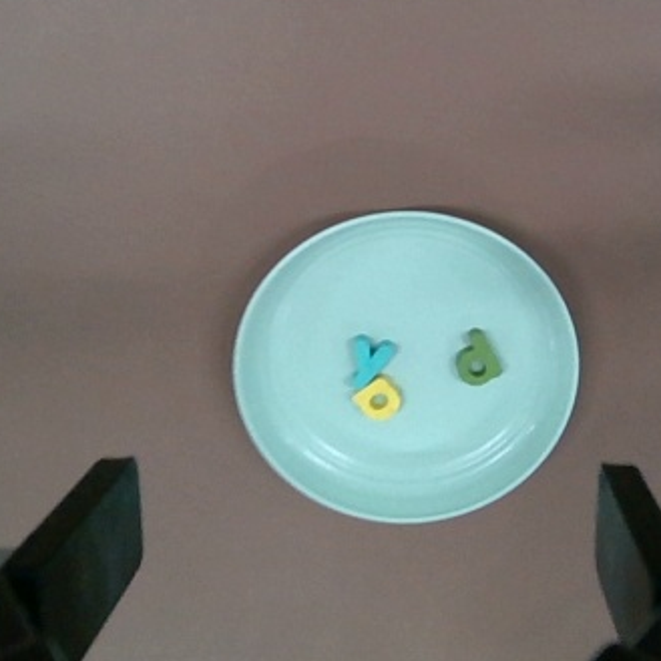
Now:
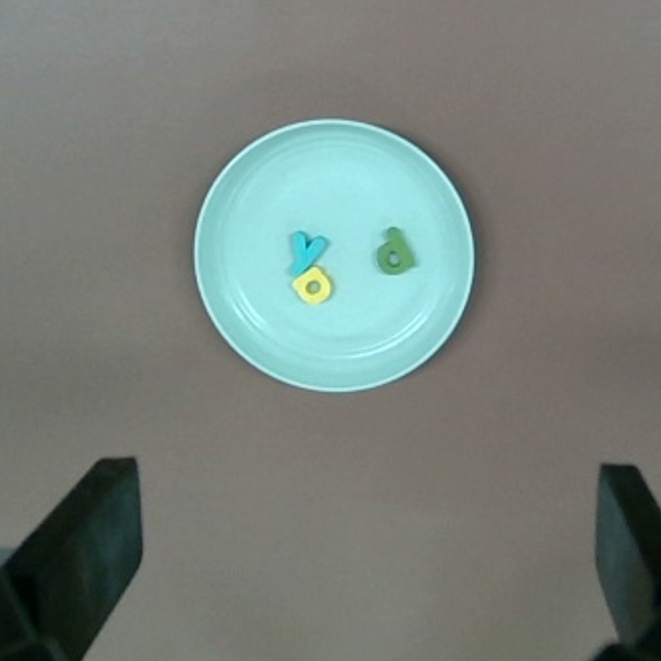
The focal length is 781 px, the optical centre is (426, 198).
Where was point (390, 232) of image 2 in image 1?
[472, 334]
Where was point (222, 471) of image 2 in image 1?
[268, 600]
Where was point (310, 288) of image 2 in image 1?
[375, 402]
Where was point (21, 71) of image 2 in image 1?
[0, 145]
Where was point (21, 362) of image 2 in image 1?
[21, 488]
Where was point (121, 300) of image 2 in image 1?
[141, 416]
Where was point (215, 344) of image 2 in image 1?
[259, 464]
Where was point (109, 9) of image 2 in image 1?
[112, 66]
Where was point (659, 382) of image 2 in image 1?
out of view
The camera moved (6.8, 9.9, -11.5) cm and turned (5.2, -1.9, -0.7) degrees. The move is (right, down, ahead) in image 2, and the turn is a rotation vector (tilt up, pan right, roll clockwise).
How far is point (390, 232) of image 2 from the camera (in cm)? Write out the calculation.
Same point in image 1: (472, 334)
Lens distortion: small
Without the rotation = (472, 334) rotated by (-5.2, 1.9, 0.7) degrees = (497, 410)
Parallax in y = 410 - 232 = 178 px
Pixels from centre = 410 - 198 = 212 px
Depth = (focal length × move down - pixels from centre × move ahead) / parallax = (781 × 9.9 - 212 × (-11.5)) / 178 = (7731.9 - (-2438)) / 178 = 10169.9 / 178 = 57.1 cm
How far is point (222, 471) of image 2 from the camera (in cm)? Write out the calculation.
Same point in image 1: (268, 600)
Lens distortion: small
Without the rotation = (268, 600) rotated by (-5.2, 1.9, 0.7) degrees = (282, 689)
Parallax in y = 689 - 471 = 218 px
Pixels from centre = 689 - 198 = 491 px
Depth = (focal length × move down - pixels from centre × move ahead) / parallax = (781 × 9.9 - 491 × (-11.5)) / 218 = (7731.9 - (-5646.5)) / 218 = 13378.4 / 218 = 61.4 cm
